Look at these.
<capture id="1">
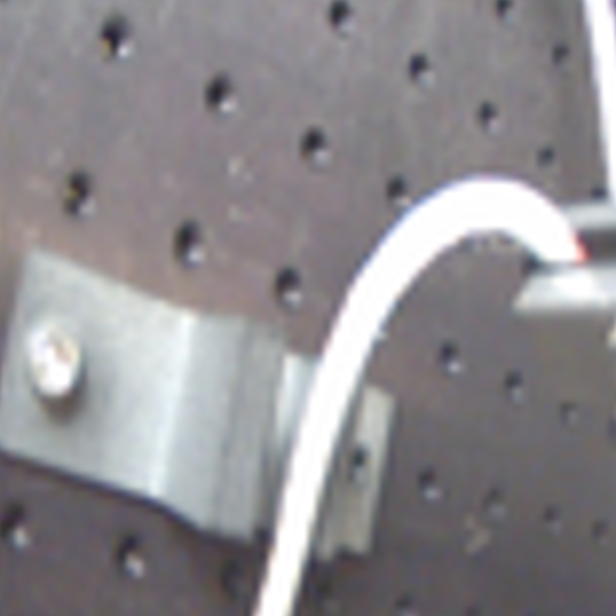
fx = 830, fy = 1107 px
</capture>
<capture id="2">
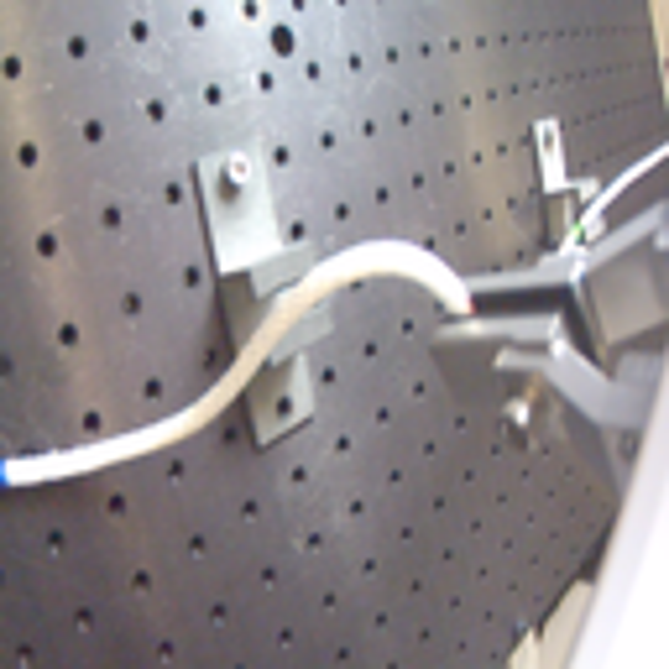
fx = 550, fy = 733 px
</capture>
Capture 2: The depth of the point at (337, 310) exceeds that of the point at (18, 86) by eighty-one millimetres.
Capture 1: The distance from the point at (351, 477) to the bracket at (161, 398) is fifty millimetres.
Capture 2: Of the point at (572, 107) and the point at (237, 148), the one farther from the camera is the point at (572, 107).
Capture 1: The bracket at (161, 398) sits one hundred sixty-two millimetres from the camera.
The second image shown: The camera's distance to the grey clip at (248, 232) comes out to two hundred nine millimetres.
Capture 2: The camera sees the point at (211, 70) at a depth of two hundred one millimetres.
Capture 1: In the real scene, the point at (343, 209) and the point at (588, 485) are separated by one hundred six millimetres, point to point.
